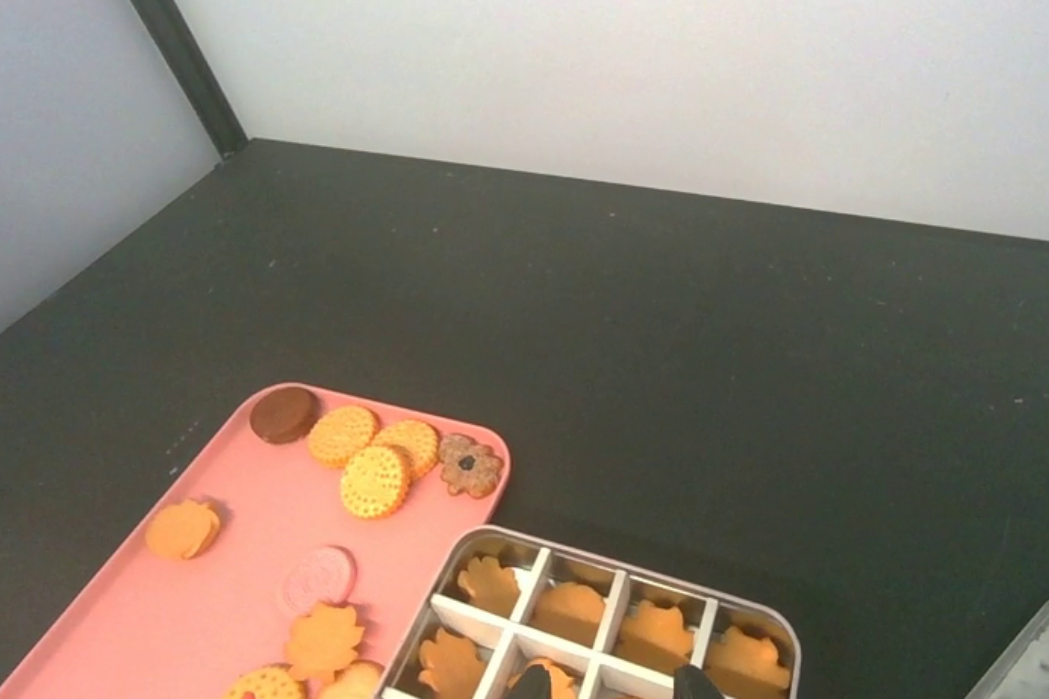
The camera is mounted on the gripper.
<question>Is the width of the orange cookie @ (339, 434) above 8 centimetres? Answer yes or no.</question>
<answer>no</answer>
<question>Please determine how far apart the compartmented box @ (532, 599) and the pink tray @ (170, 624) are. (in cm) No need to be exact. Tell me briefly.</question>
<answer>Best guess: 23 centimetres.</answer>
